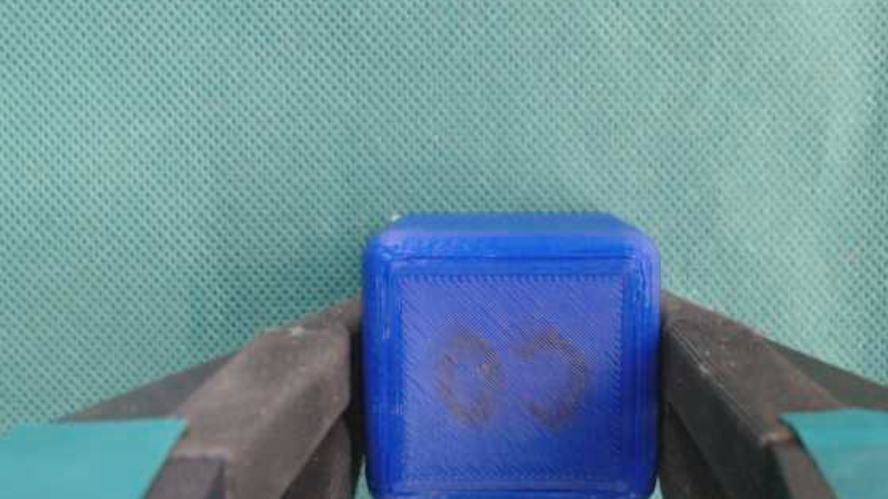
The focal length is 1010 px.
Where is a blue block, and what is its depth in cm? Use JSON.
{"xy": [510, 359], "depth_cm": 13.4}
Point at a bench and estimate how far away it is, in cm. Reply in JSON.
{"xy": [509, 51], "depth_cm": 16.5}
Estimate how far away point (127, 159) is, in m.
0.17
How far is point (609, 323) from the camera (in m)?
0.13
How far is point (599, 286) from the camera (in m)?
0.13
